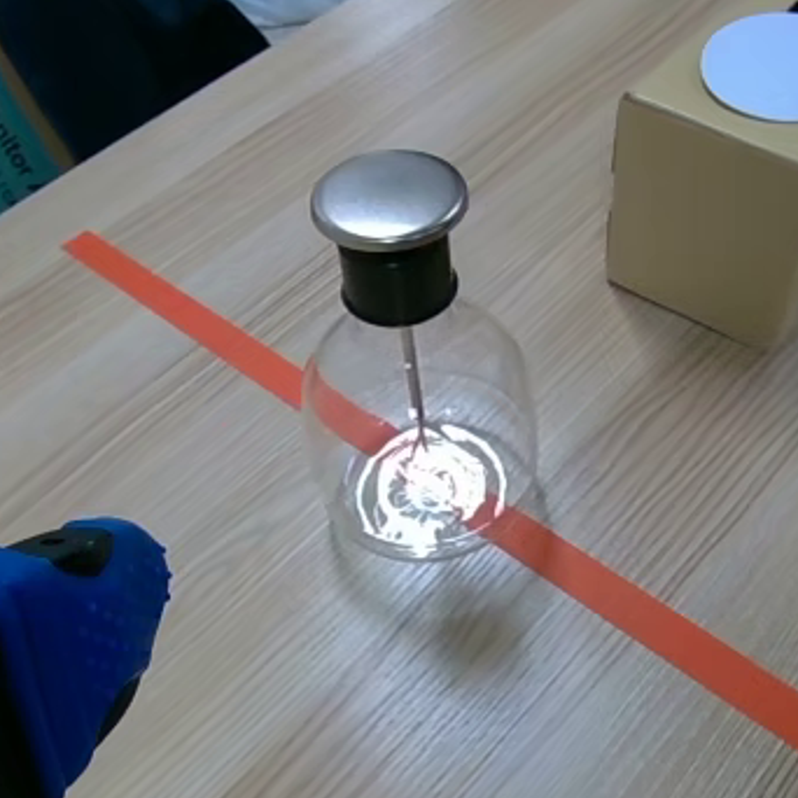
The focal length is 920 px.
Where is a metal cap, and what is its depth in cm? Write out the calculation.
Location: (386, 199)
Endpoints: (311, 200), (467, 200)
Span in the image = 467 - 311 = 156 px
Physical span: about 4.9 cm
Depth = focal length * physical span / span in the image = 920 * 4.9 / 156 = 28.9 cm
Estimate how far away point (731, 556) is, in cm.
37.6
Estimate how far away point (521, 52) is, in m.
0.603
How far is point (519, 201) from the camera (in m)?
0.516
